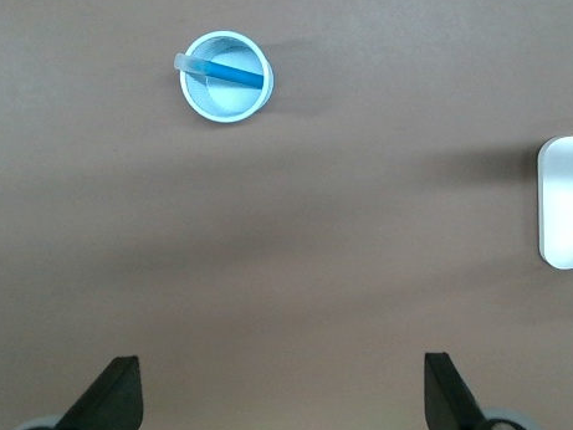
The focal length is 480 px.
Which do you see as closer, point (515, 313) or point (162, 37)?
point (162, 37)

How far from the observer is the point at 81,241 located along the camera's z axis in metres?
0.64

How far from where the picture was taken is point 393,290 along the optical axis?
0.63 m

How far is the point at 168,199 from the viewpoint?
2.031 feet

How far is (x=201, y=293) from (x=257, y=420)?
206mm

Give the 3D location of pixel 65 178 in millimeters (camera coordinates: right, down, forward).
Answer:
(-278, -47, 620)

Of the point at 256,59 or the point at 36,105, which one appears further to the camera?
the point at 36,105

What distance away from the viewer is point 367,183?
23.45 inches

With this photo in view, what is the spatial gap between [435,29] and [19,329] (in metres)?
0.67

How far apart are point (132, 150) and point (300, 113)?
213 millimetres

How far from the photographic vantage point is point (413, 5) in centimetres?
53.3

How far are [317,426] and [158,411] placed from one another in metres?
0.23

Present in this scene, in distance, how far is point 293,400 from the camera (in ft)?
2.26

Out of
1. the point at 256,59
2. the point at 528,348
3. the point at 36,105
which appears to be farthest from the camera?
the point at 528,348

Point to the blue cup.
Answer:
[226,109]

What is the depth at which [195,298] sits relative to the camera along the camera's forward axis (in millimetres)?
655

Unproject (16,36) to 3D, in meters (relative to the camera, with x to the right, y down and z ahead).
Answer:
(-0.320, -0.212, 0.575)

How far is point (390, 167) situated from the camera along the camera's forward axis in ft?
1.93

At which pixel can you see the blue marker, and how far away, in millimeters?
(231, 73), 523 millimeters
